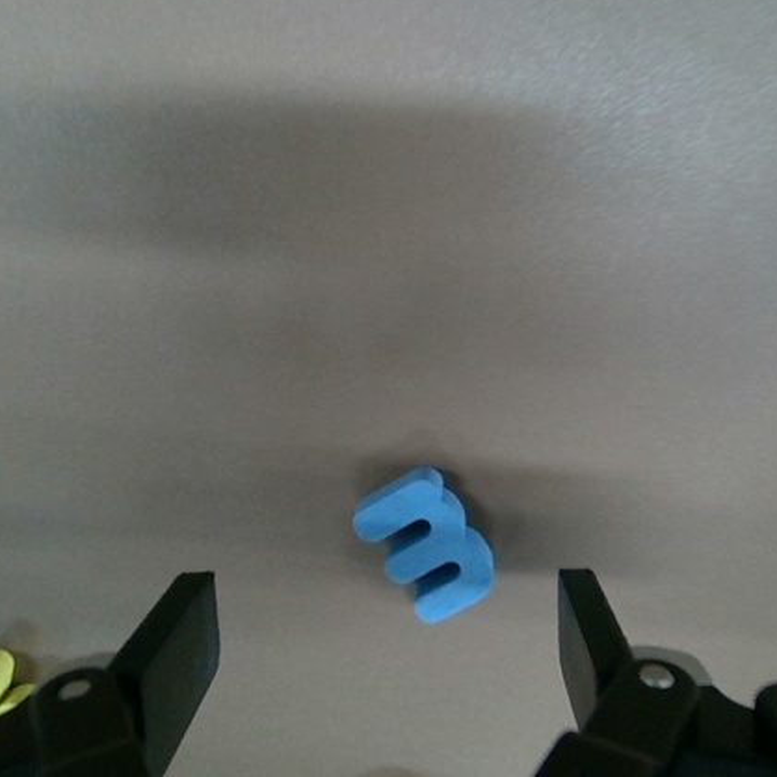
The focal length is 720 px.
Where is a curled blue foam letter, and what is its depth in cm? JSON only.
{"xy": [435, 553], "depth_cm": 17.8}
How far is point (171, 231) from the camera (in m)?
0.167
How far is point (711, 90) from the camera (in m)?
0.155
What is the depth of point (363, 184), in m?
0.163
